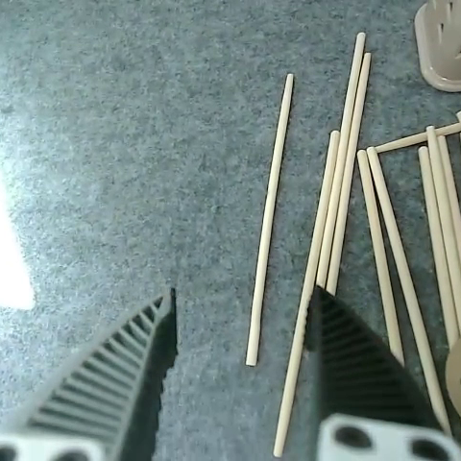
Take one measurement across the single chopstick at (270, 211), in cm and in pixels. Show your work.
Physical size ≈ 19.2 cm
Edges: (250, 365), (288, 74)
Apparent size = sqrt((288 - 250)^2 + (365 - 74)^2) = 293 px
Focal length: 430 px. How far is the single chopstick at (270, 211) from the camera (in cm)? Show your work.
Depth = focal length * physical size / apparent size = 430 * 19.2 / 293 = 28.2 cm
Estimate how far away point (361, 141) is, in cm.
27.6
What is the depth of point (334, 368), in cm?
9.4
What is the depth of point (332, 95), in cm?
29.0
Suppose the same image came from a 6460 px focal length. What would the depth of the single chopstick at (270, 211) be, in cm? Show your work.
Depth = focal length * physical size / apparent size = 6460 * 19.2 / 293 = 423.3 cm
